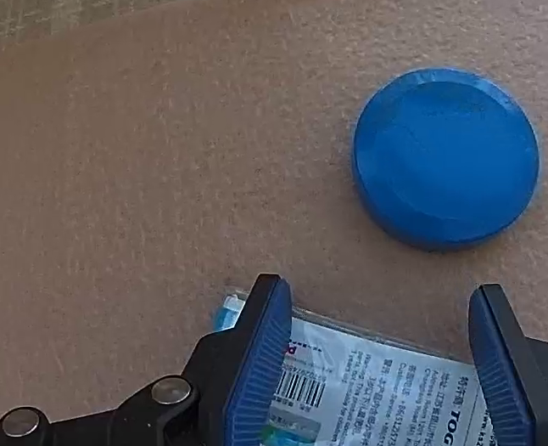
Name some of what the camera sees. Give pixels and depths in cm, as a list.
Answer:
- round blue lid [445, 171]: 12.7 cm
- flat white printed packet [377, 434]: 11.6 cm

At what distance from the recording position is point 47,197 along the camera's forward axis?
0.497ft

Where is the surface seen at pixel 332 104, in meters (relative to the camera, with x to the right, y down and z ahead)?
(0.017, -0.034, 0.148)

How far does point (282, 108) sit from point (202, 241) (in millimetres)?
45

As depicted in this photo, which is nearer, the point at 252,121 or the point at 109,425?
the point at 109,425

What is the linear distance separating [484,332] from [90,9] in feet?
0.540

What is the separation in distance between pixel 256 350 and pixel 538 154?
0.089 metres

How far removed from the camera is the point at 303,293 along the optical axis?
13.5 centimetres

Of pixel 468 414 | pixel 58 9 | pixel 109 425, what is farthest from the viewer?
pixel 58 9

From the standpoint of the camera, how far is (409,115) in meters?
0.131

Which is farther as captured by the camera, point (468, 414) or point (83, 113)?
point (83, 113)

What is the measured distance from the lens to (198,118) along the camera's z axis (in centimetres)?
15.3

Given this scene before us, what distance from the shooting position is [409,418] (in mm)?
116

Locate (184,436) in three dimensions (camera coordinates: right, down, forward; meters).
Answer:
(-0.016, 0.035, 0.080)

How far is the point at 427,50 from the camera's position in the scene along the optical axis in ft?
0.493

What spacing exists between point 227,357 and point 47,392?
0.242 ft

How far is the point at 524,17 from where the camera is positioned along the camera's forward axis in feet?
0.493

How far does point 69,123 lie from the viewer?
0.517 feet
